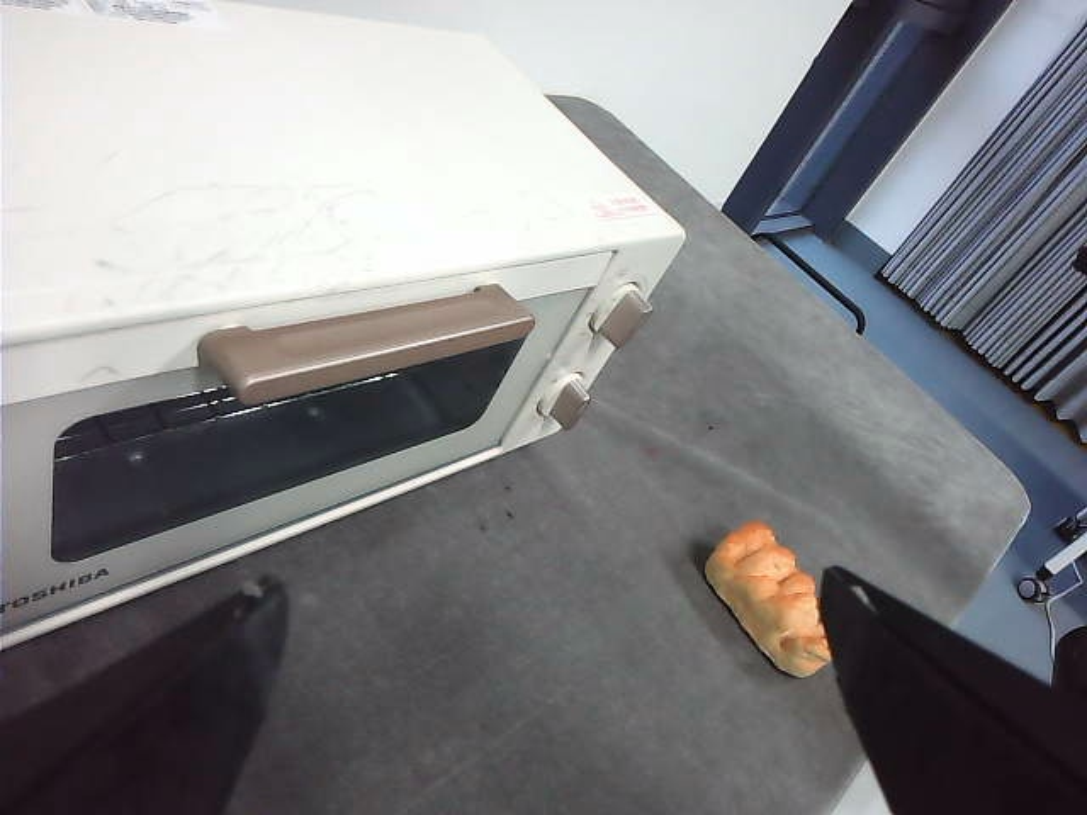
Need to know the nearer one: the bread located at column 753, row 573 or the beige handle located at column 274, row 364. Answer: The beige handle
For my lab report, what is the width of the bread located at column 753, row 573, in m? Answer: 0.058 m
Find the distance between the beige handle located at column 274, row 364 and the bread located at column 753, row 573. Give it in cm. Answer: 37.0 cm
